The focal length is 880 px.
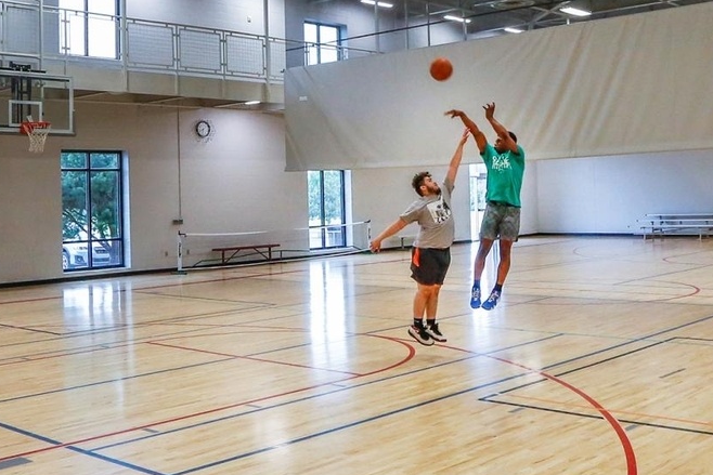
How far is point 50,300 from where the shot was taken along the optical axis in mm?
14969

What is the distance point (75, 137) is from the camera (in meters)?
18.5

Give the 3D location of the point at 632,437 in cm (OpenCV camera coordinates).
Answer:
(170, 123, 540)

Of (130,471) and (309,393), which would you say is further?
(309,393)

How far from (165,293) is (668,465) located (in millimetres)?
11795

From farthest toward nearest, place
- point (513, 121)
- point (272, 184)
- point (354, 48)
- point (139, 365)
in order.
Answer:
point (272, 184) → point (354, 48) → point (513, 121) → point (139, 365)

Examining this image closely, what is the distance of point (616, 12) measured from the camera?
14.9 metres

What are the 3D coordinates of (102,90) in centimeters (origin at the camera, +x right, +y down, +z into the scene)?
(-472, -275, 1648)

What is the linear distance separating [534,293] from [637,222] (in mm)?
15890

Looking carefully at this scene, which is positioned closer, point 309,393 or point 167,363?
point 309,393

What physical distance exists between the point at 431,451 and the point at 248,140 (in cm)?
1715

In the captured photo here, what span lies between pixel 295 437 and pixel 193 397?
61.9 inches

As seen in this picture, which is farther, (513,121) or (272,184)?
(272,184)

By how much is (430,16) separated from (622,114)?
4.47m

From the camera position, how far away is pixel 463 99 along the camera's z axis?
15.2m

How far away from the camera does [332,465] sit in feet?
16.5

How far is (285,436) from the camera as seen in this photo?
18.7 ft

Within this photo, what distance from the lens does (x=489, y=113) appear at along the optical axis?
8817 millimetres

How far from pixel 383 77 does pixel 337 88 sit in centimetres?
116

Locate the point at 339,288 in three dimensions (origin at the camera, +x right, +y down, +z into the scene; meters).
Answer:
(-0.29, 0.88, 15.44)

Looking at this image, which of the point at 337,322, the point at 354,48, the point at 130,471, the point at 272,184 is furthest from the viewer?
the point at 272,184

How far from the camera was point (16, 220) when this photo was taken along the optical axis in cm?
1777

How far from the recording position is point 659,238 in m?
26.8
